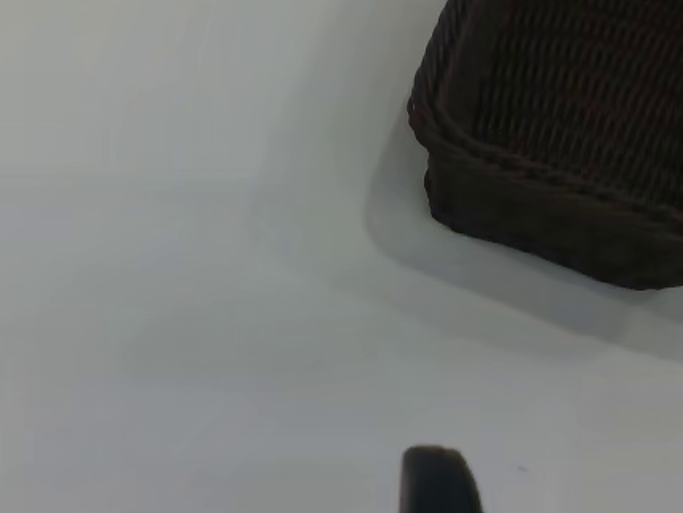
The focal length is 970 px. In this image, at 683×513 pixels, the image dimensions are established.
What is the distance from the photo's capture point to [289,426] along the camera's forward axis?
48.2 cm

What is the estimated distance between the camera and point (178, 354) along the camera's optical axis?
0.493 metres

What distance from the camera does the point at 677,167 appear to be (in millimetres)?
537

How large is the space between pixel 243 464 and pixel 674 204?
0.263 meters

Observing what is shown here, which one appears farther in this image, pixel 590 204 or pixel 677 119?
pixel 677 119

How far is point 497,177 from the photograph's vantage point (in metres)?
0.435

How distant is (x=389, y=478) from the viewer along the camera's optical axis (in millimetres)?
475

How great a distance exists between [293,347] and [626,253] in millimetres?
169

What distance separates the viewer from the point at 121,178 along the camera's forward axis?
53.4 centimetres

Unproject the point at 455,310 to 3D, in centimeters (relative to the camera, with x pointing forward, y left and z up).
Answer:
(51.7, -6.0, -2.9)

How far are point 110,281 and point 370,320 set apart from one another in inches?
5.46

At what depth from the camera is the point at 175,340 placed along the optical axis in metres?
0.496

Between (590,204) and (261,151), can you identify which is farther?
(261,151)

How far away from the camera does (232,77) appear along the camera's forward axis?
22.44 inches

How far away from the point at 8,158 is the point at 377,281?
0.215 metres

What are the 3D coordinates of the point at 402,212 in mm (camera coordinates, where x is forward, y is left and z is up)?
(541, -34, 25)

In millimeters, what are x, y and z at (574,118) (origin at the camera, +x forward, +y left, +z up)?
(546, -127, 75)

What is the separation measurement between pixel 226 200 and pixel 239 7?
134 mm

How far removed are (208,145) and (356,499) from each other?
0.702 ft

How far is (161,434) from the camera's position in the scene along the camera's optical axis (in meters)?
0.474
